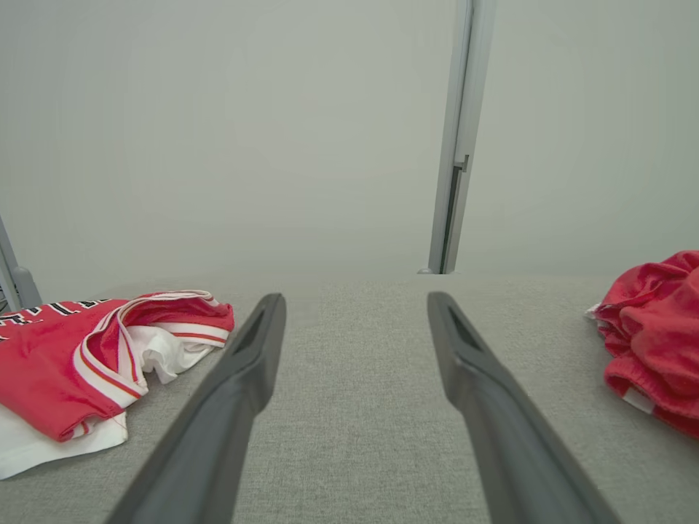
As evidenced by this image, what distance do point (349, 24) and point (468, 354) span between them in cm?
73.8

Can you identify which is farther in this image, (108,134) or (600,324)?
(108,134)

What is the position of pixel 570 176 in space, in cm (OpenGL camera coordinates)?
(47.7, 18.5, -74.7)

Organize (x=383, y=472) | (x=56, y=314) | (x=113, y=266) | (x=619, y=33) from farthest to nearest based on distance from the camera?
(x=113, y=266)
(x=619, y=33)
(x=56, y=314)
(x=383, y=472)

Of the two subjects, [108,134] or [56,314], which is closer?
[56,314]

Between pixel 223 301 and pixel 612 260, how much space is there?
0.876 m

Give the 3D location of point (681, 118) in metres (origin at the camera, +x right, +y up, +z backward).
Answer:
(0.696, 0.302, -0.697)

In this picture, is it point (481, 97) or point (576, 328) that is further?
point (481, 97)

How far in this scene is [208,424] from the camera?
0.066 m

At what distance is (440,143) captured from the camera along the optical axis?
73.8 centimetres

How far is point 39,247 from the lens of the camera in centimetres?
81.1

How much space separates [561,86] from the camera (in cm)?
68.2

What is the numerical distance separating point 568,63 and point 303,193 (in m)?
0.579

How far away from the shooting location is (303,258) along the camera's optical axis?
830 millimetres

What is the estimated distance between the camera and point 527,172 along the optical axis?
74.5 cm

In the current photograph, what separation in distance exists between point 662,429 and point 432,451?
17.6 centimetres

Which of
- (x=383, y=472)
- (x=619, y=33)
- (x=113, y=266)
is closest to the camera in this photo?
(x=383, y=472)

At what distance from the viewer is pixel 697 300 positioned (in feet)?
0.764

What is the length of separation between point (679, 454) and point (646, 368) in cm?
6.1

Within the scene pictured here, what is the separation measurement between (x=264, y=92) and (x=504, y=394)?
748 millimetres

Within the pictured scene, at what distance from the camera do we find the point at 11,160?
2.413 ft

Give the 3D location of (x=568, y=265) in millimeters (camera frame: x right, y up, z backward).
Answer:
(524, -8, -823)

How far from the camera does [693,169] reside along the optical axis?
2.408 ft
